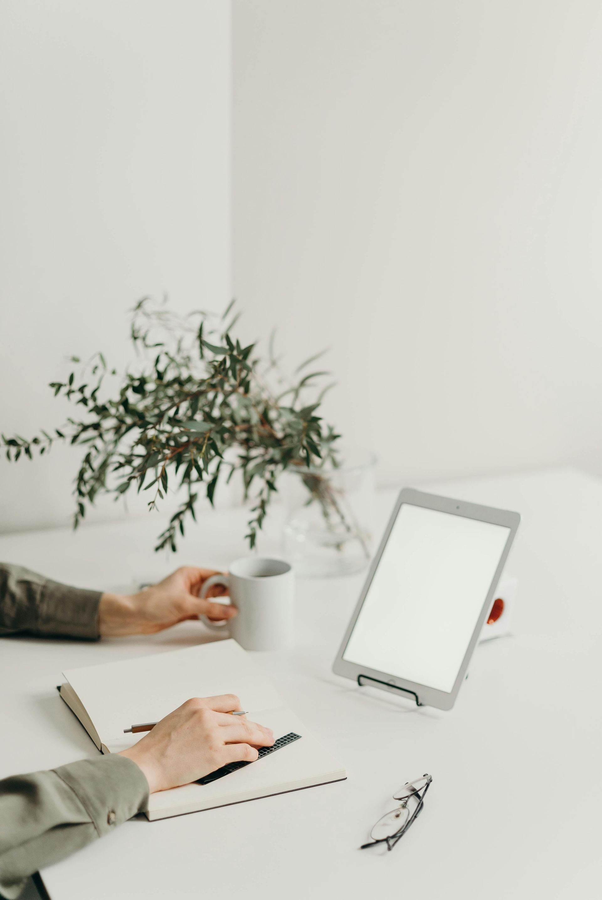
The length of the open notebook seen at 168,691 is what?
0.29 m
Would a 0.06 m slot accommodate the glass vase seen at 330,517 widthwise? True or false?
false
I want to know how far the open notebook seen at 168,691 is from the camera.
1.29 m
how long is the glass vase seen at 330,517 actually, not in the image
0.16 m
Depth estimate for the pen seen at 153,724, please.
1.22 m
